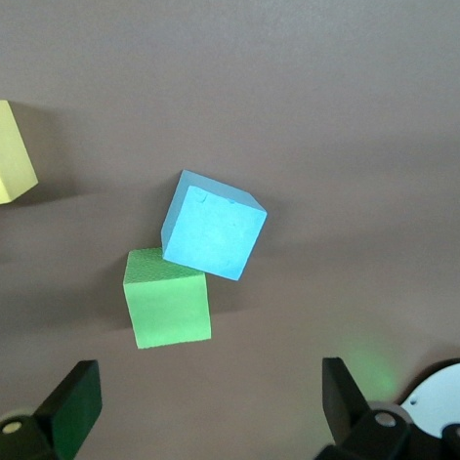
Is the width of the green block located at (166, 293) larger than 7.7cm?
no
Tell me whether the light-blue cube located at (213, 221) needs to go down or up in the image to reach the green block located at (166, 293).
down
